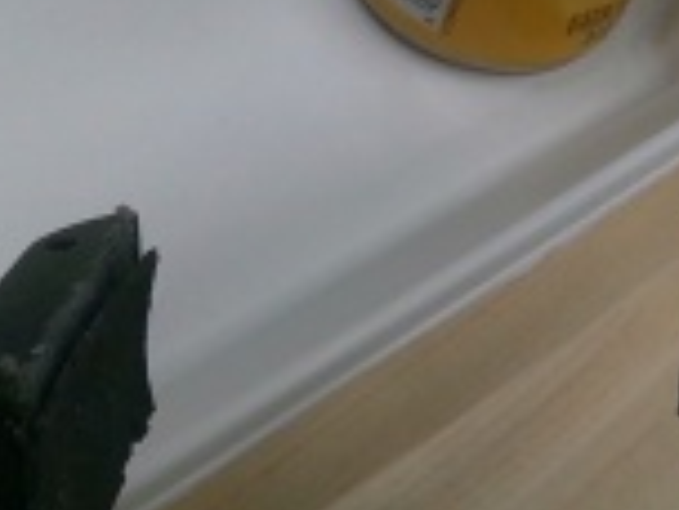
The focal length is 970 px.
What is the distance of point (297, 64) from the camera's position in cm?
19.1

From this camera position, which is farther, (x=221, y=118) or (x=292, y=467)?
(x=221, y=118)

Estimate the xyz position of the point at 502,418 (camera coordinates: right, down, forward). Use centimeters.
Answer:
(2.7, 2.7, 16.1)

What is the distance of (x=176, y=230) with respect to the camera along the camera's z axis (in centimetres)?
17.1

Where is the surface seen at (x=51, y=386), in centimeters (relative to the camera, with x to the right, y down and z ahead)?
(-2.1, 1.0, 7.2)

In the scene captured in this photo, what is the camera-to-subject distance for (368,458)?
0.155 metres

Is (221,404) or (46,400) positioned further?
(221,404)

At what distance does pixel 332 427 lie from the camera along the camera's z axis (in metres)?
0.157

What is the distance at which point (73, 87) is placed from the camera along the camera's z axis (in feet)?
0.601

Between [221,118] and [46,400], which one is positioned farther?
[221,118]

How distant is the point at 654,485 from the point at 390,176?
7.0cm

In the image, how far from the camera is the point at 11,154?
174 mm

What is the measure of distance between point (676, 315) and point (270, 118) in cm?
8.3

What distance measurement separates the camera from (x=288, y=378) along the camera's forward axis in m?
0.154

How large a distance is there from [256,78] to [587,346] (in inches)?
3.15

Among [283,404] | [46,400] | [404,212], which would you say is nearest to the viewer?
[46,400]

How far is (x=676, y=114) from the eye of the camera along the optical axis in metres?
0.177

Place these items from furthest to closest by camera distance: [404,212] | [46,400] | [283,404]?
[404,212], [283,404], [46,400]

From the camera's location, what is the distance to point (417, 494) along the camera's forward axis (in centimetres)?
15.3

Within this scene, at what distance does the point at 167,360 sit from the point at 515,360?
2.31 inches

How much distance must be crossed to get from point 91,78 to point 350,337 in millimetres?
73

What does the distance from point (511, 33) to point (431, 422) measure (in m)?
0.076

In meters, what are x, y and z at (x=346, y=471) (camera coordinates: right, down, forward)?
(0.001, 0.034, 0.154)
